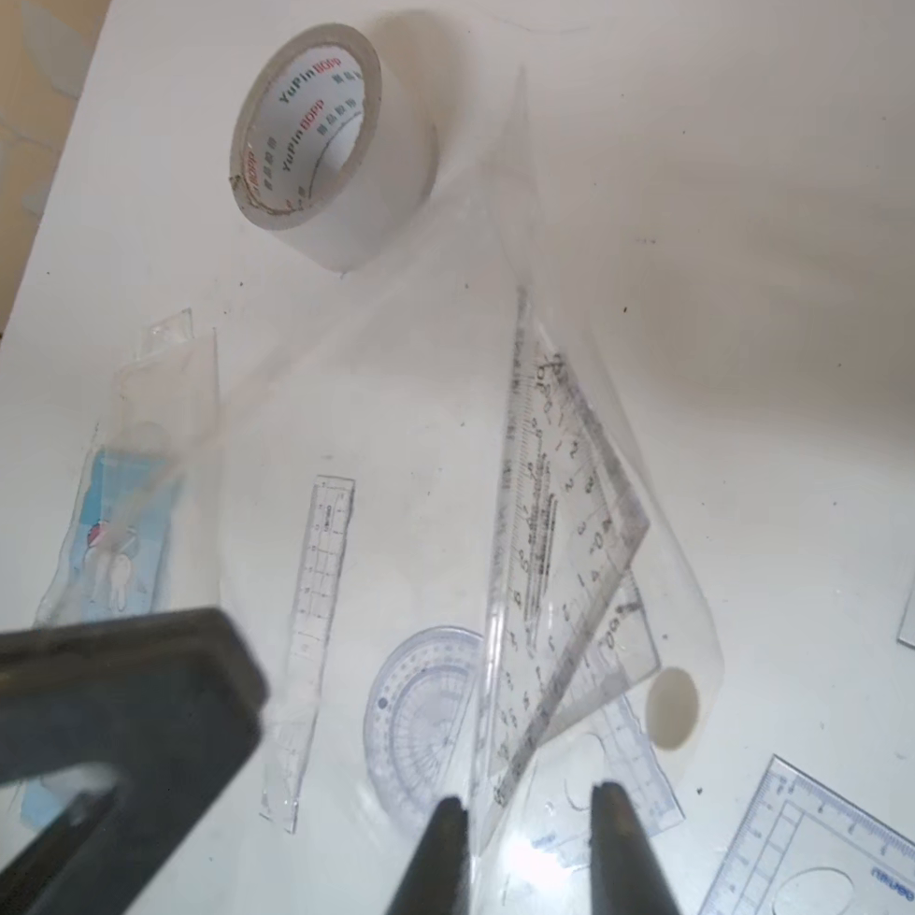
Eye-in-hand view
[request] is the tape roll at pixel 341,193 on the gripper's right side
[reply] no
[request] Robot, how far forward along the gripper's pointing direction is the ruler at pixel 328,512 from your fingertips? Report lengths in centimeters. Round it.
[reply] 21 cm
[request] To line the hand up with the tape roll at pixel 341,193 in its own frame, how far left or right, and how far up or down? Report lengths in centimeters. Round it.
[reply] 8 cm left, 7 cm up
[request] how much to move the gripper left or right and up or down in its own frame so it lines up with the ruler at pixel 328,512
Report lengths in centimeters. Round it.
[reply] 10 cm left, 7 cm down
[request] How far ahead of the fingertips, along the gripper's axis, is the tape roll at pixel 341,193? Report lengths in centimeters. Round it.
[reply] 24 cm
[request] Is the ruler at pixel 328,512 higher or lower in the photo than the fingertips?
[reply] higher
